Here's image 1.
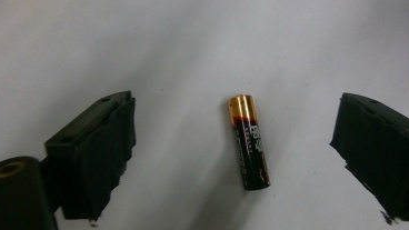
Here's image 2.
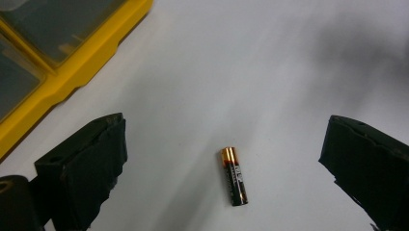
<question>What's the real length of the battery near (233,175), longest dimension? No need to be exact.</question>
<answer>Around 0.05 m, longest side.</answer>
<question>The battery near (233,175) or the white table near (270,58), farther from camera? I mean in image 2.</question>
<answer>The white table is further away.</answer>
